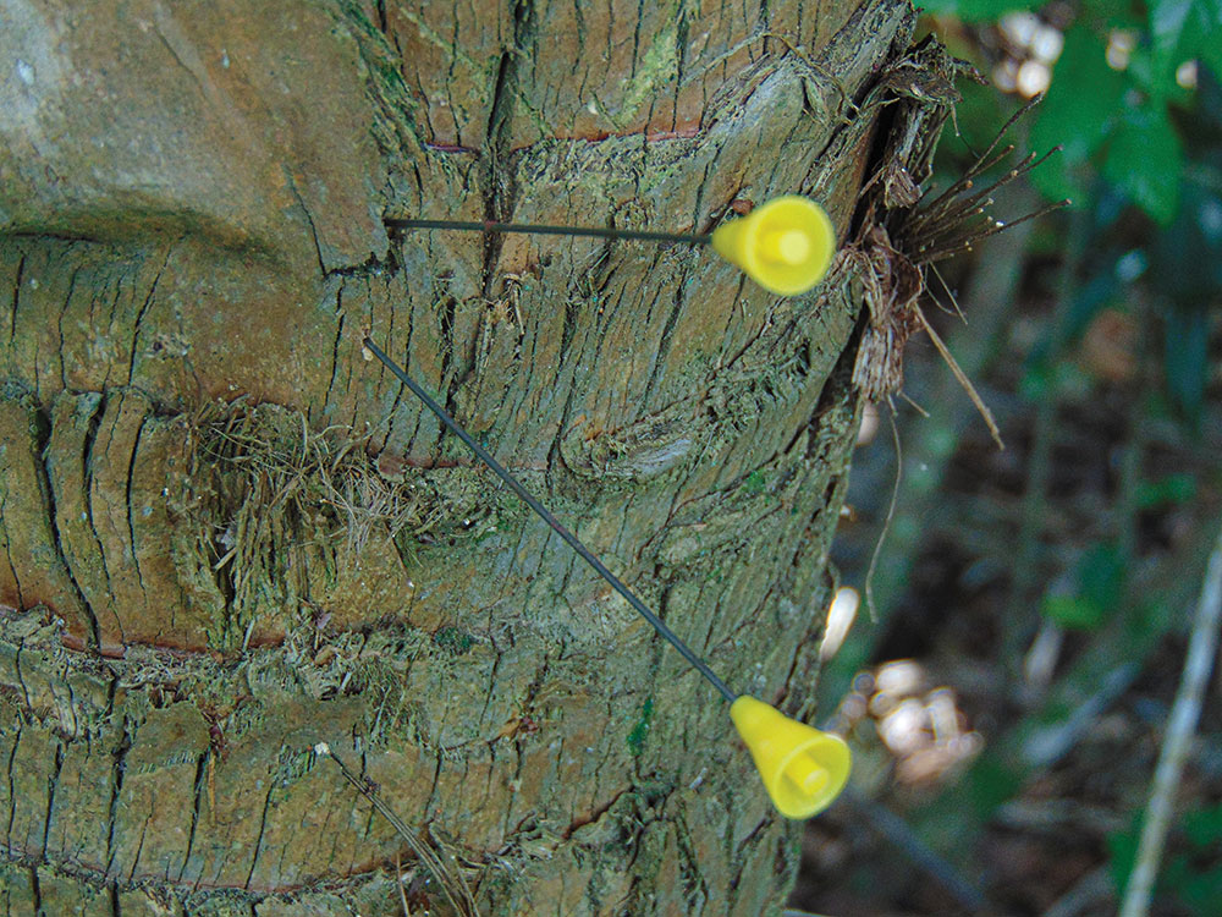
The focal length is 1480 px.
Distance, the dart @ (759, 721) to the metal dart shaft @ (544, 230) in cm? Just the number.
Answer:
11.2
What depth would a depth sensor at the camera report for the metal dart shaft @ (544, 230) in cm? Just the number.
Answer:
29.7
